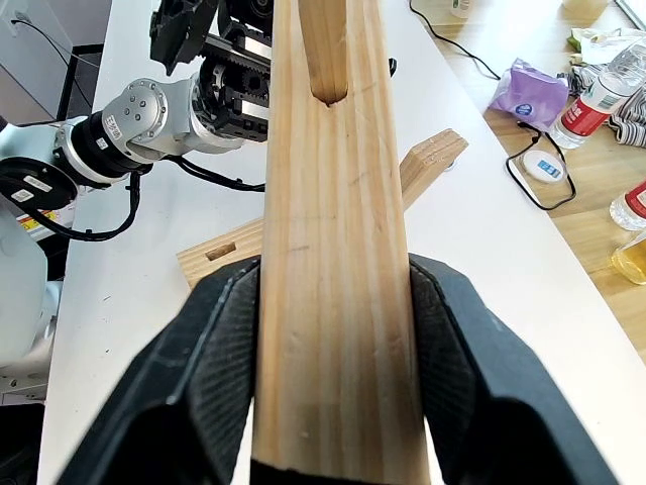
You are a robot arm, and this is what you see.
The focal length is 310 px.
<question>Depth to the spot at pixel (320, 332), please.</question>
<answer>8.0cm</answer>
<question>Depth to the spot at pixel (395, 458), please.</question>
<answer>7.1cm</answer>
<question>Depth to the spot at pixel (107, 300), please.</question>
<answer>38.5cm</answer>
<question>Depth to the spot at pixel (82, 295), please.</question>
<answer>38.6cm</answer>
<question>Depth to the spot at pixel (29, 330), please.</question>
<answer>33.2cm</answer>
